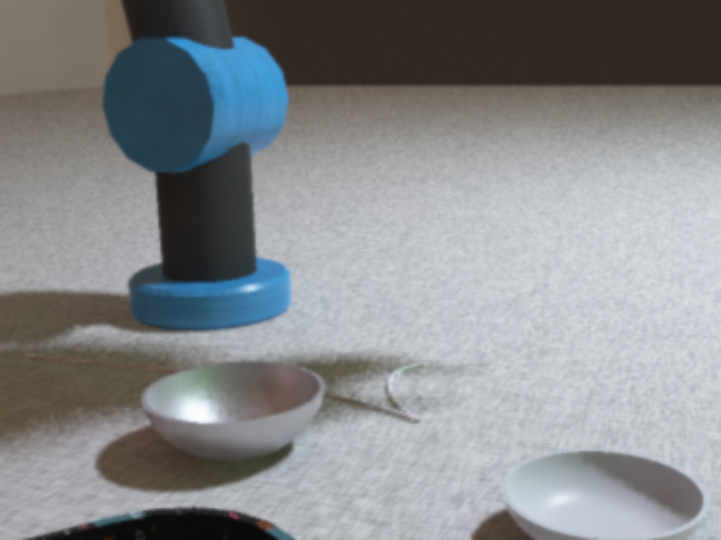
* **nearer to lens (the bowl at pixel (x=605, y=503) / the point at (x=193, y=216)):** The bowl at pixel (x=605, y=503).
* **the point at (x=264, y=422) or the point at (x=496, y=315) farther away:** The point at (x=496, y=315).
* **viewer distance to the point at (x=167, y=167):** 82 centimetres.
